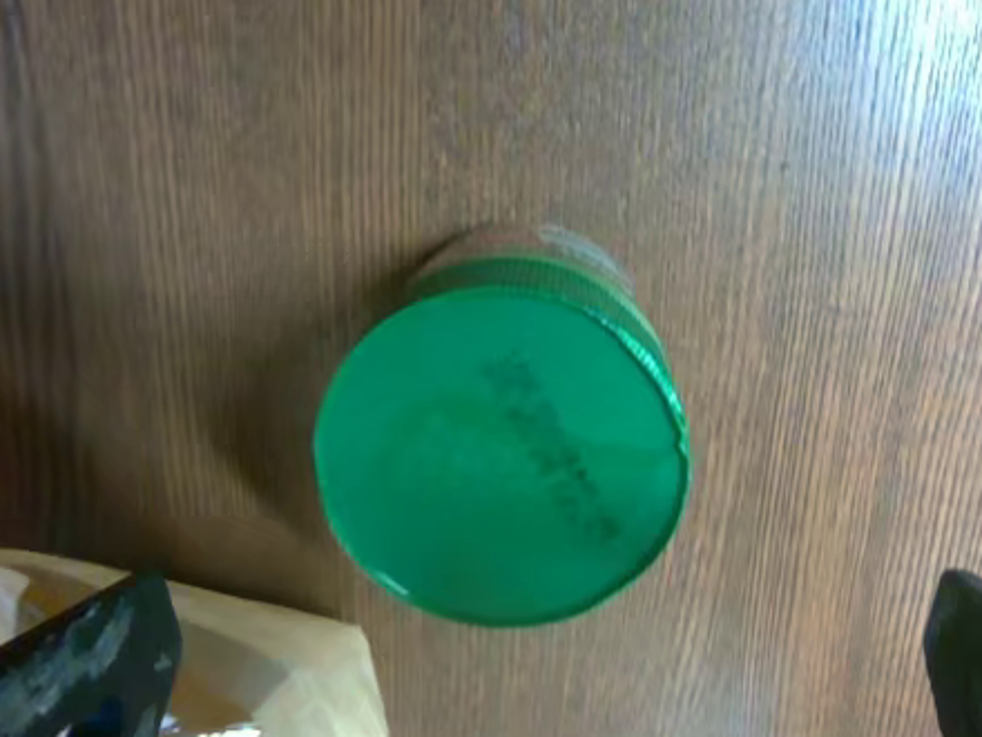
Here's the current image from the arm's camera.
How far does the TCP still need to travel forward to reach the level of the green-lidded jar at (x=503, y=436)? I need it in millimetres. Around 35 millimetres forward.
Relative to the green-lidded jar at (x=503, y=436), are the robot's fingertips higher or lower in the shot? The robot's fingertips are lower in the shot.
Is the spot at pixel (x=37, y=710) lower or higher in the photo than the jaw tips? In the photo, the spot at pixel (x=37, y=710) appears lower than the jaw tips.
